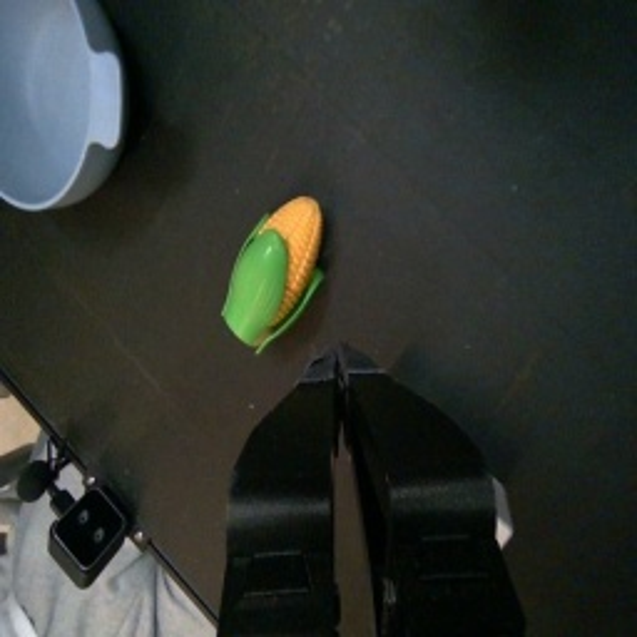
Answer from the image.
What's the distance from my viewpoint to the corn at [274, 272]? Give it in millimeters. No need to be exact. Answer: 236 millimeters
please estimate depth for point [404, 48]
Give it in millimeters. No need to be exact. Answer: 235 millimeters
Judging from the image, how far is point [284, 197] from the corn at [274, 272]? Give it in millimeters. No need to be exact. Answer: 54 millimeters
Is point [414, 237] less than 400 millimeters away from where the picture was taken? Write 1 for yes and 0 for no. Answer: 1
